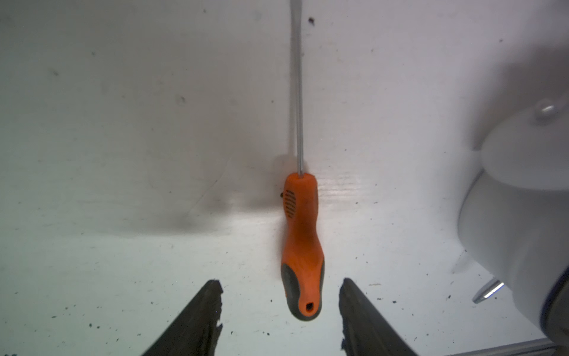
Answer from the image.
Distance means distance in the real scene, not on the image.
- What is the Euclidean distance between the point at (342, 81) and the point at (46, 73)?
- 12.2cm.
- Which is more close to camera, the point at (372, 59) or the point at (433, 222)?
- The point at (372, 59).
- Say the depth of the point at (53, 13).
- 7.2cm.
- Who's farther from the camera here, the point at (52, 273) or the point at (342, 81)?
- The point at (52, 273).
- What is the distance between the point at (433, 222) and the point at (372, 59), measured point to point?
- 10.8cm.
